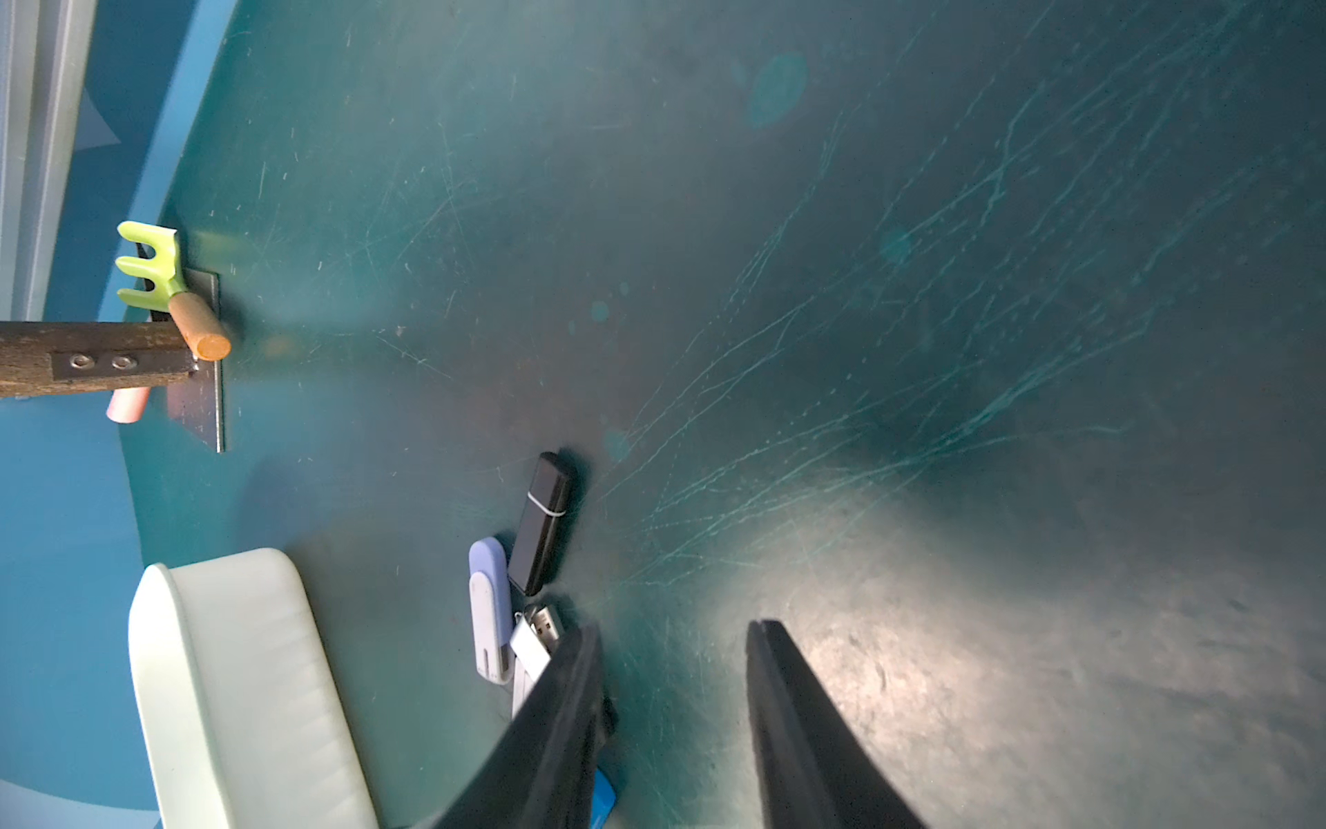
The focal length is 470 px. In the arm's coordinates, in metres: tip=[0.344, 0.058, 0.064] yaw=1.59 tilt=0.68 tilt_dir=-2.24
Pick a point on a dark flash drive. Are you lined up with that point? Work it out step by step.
Dark flash drive: pixel (550, 490)
Where the gripper would land, going straight down: (765, 561)
Gap right in the picture ≈ -0.085 m
Gap up in the picture ≈ 0.012 m
Picture right, in the arm's axes = (cos(yaw), sin(yaw)) = (cos(1.59), sin(1.59)) = (-0.019, 1.000)
Picture up, in the arm's axes = (-sin(yaw), cos(yaw)) = (-1.000, -0.019)
Move = gap right · picture right + gap up · picture up = -0.085 · (-0.019, 1.000) + 0.012 · (-1.000, -0.019) = (-0.010, -0.085) m
Goal = tip + move = (0.344, 0.058) + (-0.010, -0.085) = (0.334, -0.027) m
Length of the move = √((-0.010)² + (-0.085)²) = 0.086 m
Lined up (within 0.02 m)? 0.086 ≥ 0.02, so no
